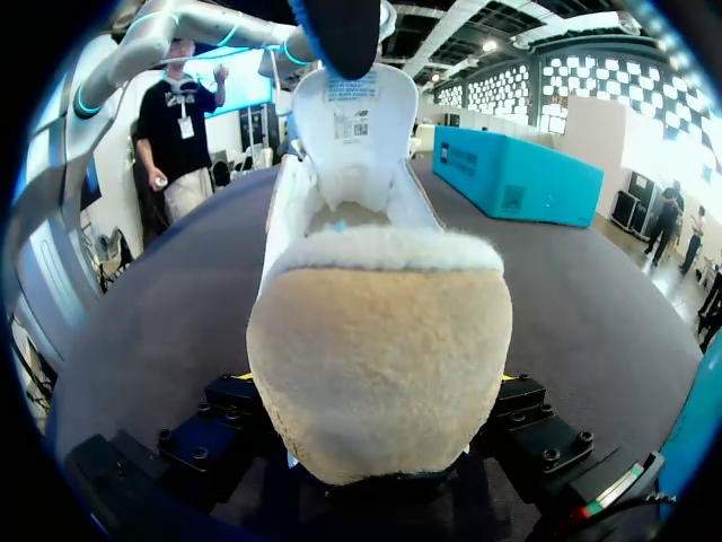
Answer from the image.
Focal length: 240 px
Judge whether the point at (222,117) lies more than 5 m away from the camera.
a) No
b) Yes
a

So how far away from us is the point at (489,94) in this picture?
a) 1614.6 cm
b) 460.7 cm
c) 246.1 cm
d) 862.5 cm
b

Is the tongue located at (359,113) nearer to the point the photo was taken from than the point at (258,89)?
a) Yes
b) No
a

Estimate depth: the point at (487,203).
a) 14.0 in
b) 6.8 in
a

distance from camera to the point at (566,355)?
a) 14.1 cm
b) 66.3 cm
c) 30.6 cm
a

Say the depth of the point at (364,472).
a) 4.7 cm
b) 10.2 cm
a

